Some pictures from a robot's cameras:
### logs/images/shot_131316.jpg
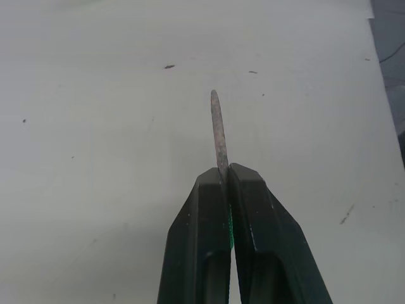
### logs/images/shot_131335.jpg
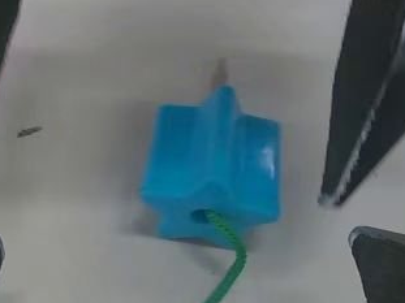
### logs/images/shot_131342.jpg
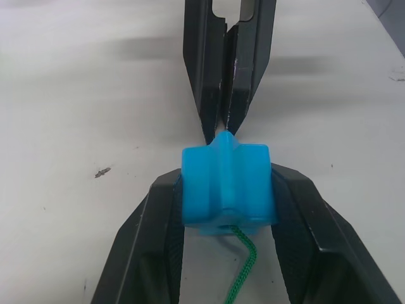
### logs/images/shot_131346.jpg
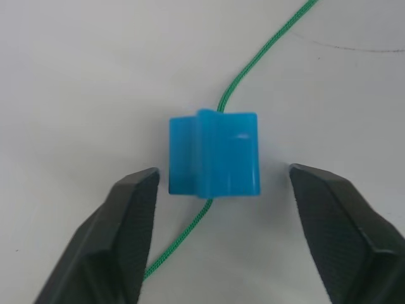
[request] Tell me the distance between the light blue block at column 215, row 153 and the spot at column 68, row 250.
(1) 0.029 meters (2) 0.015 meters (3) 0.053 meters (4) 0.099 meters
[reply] 3
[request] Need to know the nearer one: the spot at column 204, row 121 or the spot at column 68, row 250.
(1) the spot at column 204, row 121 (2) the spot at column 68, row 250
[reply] 2
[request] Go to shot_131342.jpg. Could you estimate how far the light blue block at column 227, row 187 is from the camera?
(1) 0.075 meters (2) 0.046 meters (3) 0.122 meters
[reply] 1
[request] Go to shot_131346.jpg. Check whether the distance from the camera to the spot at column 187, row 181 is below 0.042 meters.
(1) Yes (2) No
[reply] 2
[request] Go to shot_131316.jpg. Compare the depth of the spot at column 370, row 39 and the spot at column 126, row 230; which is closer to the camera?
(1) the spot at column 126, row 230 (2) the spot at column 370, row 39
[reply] 1
